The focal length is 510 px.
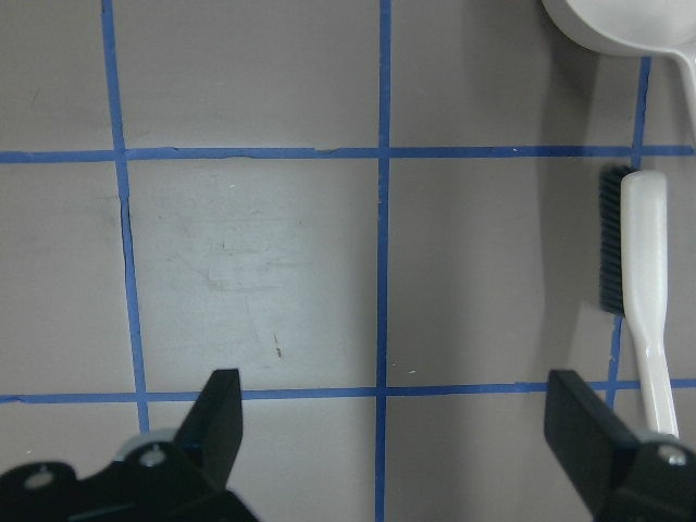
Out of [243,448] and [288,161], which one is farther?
[243,448]

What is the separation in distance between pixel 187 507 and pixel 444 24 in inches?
18.02

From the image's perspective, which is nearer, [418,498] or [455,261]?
[455,261]

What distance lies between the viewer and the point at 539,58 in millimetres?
460

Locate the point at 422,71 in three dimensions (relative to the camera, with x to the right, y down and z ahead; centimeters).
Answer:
(5.9, -16.9, 45.8)

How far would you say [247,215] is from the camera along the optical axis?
0.47 metres

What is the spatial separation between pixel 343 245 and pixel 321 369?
0.13 meters

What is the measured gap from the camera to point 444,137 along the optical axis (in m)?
0.47

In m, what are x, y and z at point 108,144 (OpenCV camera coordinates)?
(-0.223, -0.104, 0.456)

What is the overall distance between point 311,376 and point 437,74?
31.2 centimetres

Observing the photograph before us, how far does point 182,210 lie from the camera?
47.1cm

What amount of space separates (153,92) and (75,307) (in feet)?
0.71

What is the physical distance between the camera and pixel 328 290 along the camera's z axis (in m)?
0.49

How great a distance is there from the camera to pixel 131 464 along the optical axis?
9.7 cm

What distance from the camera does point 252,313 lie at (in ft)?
1.62

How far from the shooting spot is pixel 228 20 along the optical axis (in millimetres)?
441

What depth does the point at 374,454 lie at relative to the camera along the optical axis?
0.53 metres

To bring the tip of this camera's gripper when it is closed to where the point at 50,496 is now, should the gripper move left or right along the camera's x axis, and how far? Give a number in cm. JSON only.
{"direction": "left", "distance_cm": 6.5}

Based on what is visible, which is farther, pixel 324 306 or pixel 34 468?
pixel 324 306

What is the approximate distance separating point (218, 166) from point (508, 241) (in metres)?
0.28

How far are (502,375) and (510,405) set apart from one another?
0.112 ft

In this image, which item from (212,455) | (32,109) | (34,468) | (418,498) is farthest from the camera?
(418,498)

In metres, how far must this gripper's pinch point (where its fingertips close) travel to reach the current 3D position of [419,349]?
0.36

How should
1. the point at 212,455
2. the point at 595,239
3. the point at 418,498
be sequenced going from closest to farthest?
the point at 212,455 → the point at 595,239 → the point at 418,498

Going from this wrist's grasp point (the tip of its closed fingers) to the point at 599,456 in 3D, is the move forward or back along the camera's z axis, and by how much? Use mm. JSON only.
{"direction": "back", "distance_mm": 47}

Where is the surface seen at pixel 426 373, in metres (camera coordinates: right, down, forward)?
(0.071, 0.116, 0.515)

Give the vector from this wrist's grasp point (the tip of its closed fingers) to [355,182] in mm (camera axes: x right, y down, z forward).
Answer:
(-13, -111, 315)
